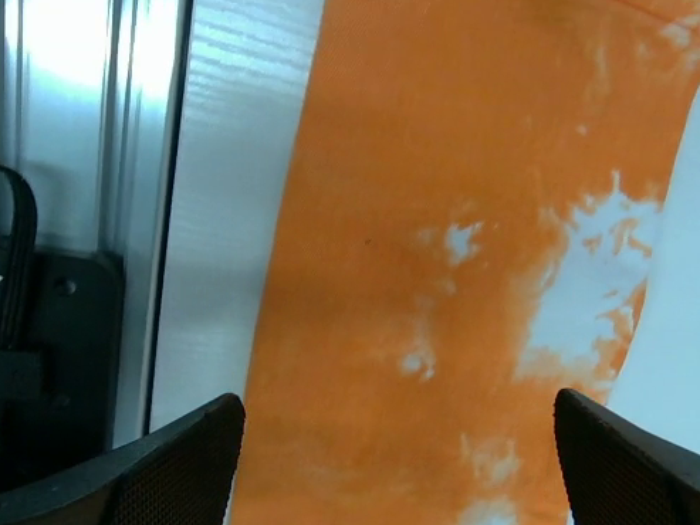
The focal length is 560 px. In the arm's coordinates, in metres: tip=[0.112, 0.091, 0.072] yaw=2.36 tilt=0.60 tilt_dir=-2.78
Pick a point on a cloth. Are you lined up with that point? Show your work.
Cloth: at (490, 136)
Where the gripper would land if lowered straight down: (345, 324)
Gap right in the image ≈ 0.055 m
Gap up in the image ≈ 0.066 m
Image right, in the arm's axes = (cos(yaw), sin(yaw)) = (cos(2.36), sin(2.36)) = (-0.710, 0.704)
Image up, in the arm's axes = (-sin(yaw), cos(yaw)) = (-0.704, -0.710)
Move = gap right × image right + gap up × image up = 0.055 × (-0.710, 0.704) + 0.066 × (-0.704, -0.710) = (-0.086, -0.008) m
Goal = tip + move = (0.112, 0.091) + (-0.086, -0.008) = (0.026, 0.083) m
Distance to move = √((-0.086)² + (-0.008)²) = 0.086 m
Lined up (within 0.02 m)? 0.086 ≥ 0.02, so no
